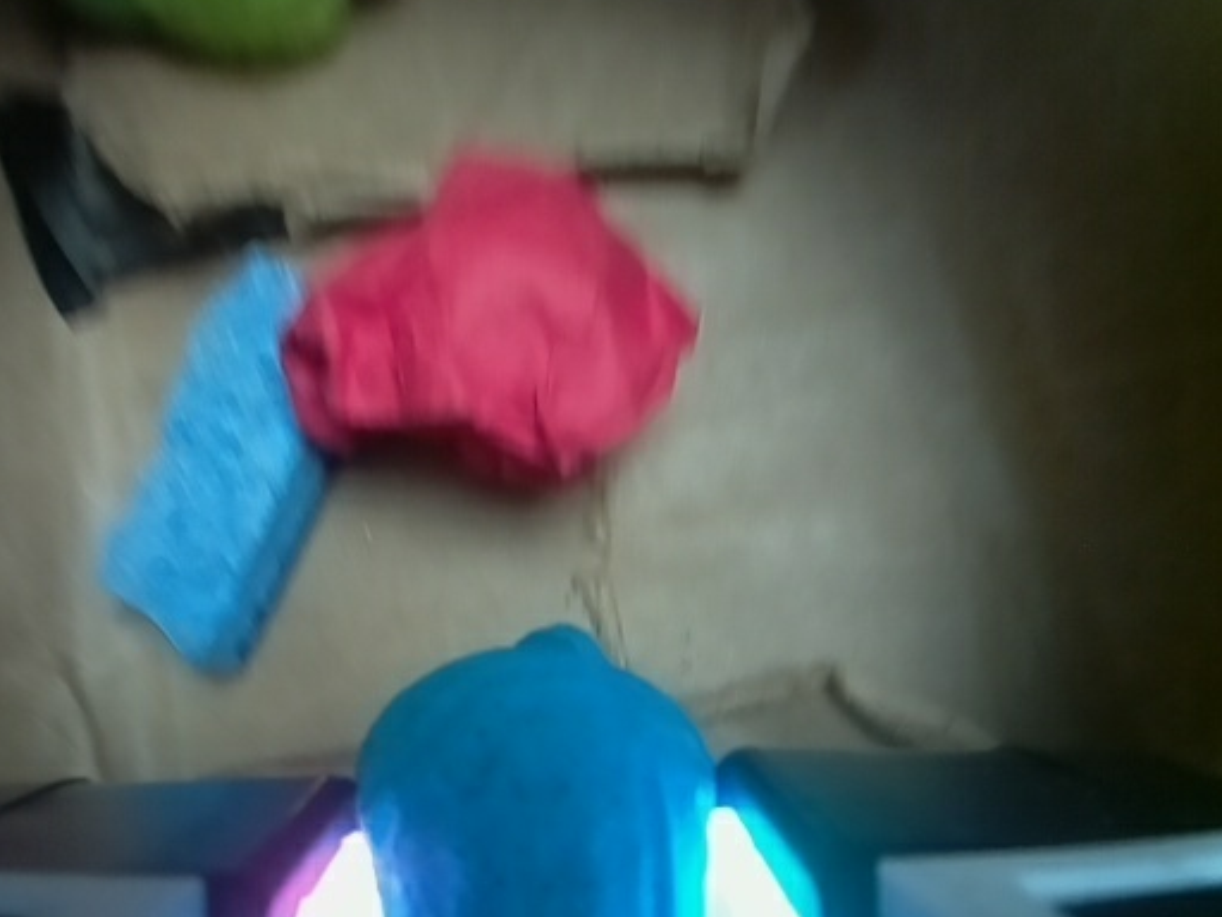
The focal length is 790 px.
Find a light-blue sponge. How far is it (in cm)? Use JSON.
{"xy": [206, 543], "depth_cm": 13.9}
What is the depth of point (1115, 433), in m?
0.125
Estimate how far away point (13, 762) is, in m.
0.133
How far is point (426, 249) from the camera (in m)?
0.110
